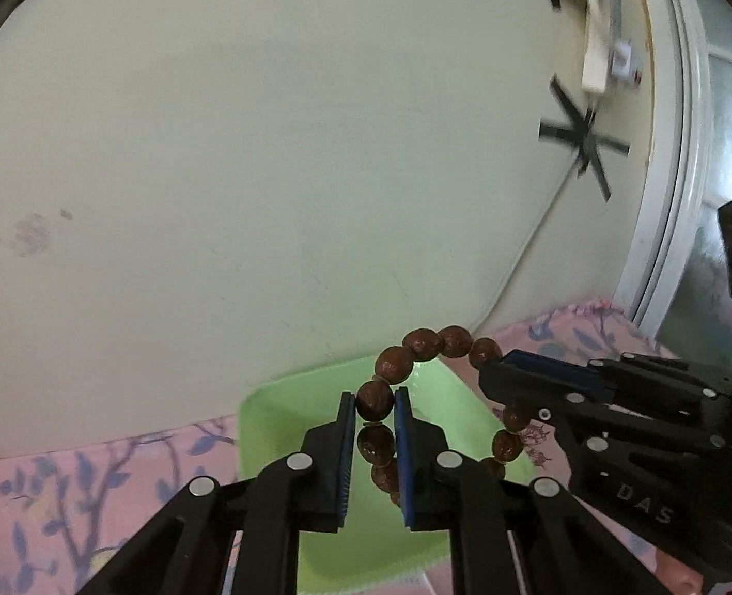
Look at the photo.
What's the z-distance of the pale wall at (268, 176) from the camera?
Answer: approximately 18.1 cm
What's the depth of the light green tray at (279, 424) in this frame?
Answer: approximately 23.8 cm
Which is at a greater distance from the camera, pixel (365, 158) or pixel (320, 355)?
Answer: pixel (320, 355)
